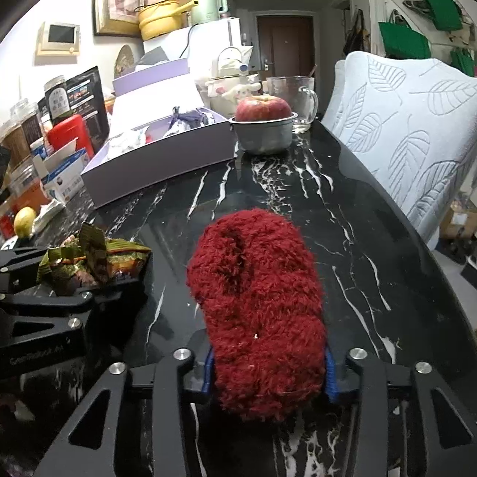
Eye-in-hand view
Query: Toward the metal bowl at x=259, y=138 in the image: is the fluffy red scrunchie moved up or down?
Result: up
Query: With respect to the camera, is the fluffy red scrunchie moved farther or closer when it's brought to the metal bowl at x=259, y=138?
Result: farther
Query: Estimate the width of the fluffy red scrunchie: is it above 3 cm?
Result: yes
